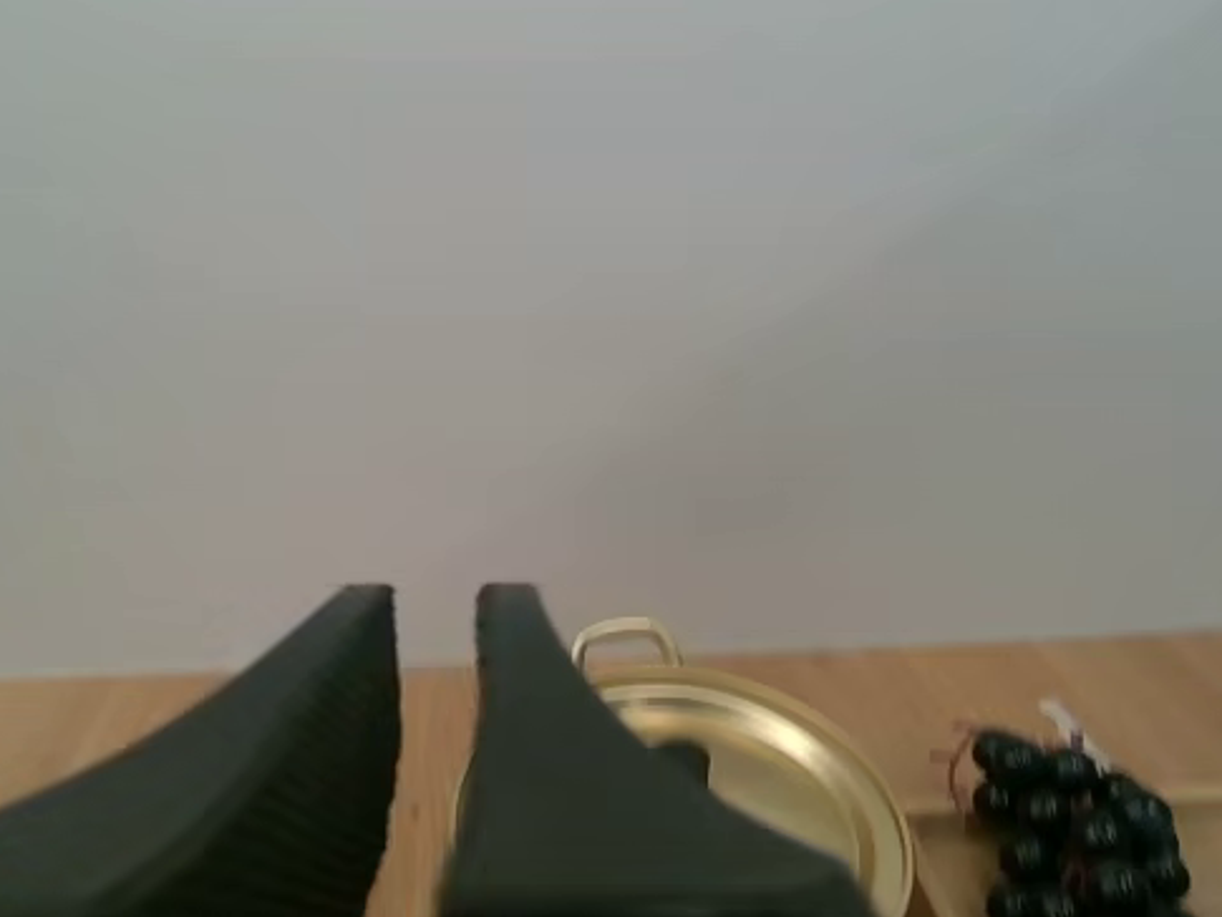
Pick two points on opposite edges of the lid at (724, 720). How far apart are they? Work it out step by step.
Actual size ≈ 16.2 cm
Edges: (600, 625), (911, 865)
Size in pixels = √((911 − 600)² + (865 − 625)²) = 393 px
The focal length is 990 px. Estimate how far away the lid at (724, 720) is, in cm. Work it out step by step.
Depth = focal length × actual size ÷ size in pixels = 990 × 16.2 ÷ 393 = 40.8 cm
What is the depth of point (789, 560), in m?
0.563
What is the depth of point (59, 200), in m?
0.472
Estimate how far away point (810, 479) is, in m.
0.545
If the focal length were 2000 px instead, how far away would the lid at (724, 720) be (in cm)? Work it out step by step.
Depth = focal length × actual size ÷ size in pixels = 2000 × 16.2 ÷ 393 = 82.4 cm
